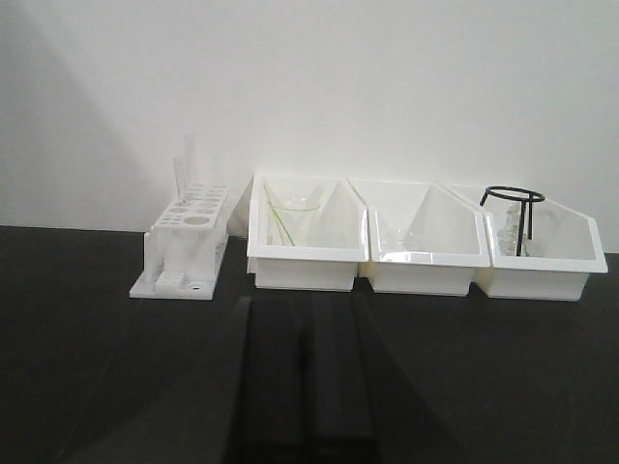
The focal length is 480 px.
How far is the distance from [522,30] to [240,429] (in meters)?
0.835

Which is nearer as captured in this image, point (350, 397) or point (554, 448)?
point (350, 397)

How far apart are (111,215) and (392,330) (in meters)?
0.508

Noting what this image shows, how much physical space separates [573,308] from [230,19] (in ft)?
2.076

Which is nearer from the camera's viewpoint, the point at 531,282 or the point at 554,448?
the point at 554,448

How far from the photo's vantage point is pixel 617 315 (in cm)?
62.6

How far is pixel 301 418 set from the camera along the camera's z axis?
77 millimetres

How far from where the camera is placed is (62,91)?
29.12 inches

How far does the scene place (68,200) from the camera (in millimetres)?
789

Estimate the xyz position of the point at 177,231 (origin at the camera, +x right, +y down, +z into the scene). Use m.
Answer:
(-0.149, 0.025, 0.587)

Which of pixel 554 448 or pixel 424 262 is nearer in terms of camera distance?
pixel 554 448

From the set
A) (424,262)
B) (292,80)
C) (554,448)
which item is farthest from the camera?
(292,80)

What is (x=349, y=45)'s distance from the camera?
745 millimetres

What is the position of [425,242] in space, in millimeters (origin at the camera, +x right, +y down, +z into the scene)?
(207, 51, 784)

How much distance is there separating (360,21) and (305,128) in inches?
7.15

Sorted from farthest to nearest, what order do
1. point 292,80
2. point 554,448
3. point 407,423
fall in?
1. point 292,80
2. point 554,448
3. point 407,423

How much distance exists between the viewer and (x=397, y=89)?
769mm

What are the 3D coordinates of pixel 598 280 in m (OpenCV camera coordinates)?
(0.458, 0.107, 0.736)

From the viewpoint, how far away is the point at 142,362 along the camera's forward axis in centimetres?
45.6

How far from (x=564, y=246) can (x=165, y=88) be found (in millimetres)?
641

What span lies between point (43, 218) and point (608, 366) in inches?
32.17

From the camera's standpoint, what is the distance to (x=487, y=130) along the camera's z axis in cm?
79.9

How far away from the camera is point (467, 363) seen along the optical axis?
0.492 m
